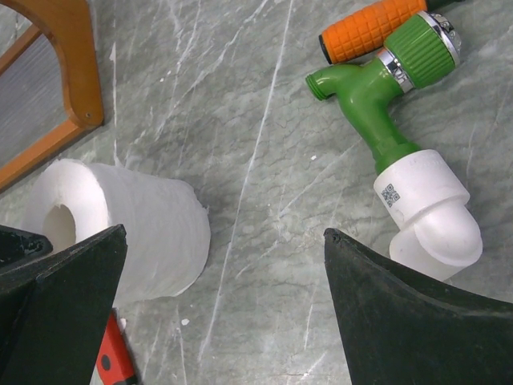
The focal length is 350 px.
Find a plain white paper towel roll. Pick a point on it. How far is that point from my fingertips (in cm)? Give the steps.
Where the fingertips would meet: pixel (222, 234), depth: about 14.9 cm
Plain white paper towel roll: pixel (88, 196), depth: about 21.8 cm
Forward = object depth - fingertip depth = 21.8 - 14.9 = 6.9 cm
Right of the fingertips: about -8.7 cm
Down from the fingertips: about -1.5 cm
Distance = sqrt(forward^2 + right^2 + down^2) = sqrt(6.9^2 + (-8.7)^2 + (-1.5)^2) = 11.2 cm
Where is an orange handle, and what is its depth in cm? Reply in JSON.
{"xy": [353, 38], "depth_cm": 22.1}
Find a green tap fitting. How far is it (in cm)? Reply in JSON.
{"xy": [417, 59], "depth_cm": 19.1}
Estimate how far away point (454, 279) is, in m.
0.20
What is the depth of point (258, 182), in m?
0.27
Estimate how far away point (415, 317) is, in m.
0.07
